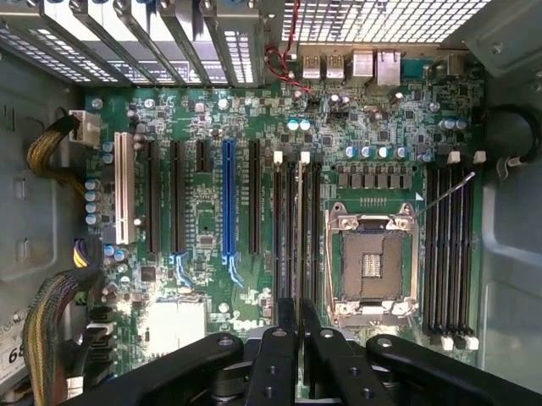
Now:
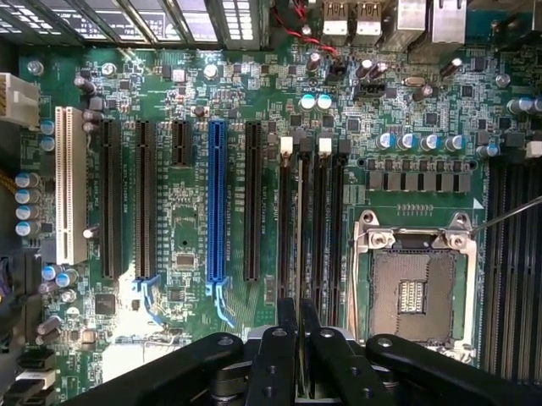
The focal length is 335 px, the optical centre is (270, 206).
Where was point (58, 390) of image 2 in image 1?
[115, 337]
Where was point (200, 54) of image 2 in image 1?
[215, 91]
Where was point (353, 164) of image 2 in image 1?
[327, 169]
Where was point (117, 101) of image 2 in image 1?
[155, 126]
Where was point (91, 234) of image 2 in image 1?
[139, 222]
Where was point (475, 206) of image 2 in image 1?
[417, 198]
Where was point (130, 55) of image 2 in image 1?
[164, 93]
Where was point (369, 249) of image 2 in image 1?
[340, 230]
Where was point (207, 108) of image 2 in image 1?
[220, 130]
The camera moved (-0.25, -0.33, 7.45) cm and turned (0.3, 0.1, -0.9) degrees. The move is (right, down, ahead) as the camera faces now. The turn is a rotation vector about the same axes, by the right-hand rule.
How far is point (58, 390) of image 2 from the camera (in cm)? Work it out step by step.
Match in image 1: (115, 337)
Lens distortion: small
Corrected for the turn = (115, 337) rotated by (-0.3, -0.1, 0.9) degrees = (112, 337)
Parallax in x = 112 - 58 = 54 px
Pixels from centre = 112 - 270 = -158 px
Depth = (focal length · move right - pixels from centre · move ahead) / parallax = (335 · (-0.25) - (-158) · 7.45) / 54 = (-83.75 - (-1177.1)) / 54 = 1093.35 / 54 = 20.2 cm
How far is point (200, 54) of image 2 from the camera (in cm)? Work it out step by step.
Match in image 1: (215, 91)
Lens distortion: small
Corrected for the turn = (215, 91) rotated by (-0.3, -0.1, 0.9) degrees = (216, 92)
Parallax in y = 92 - 54 = 38 px
Pixels from centre = 92 - 206 = -114 px
Depth = (focal length · move down - pixels from centre · move ahead) / parallax = (335 · (-0.33) - (-114) · 7.45) / 38 = (-110.55 - (-849.3)) / 38 = 738.75 / 38 = 19.4 cm
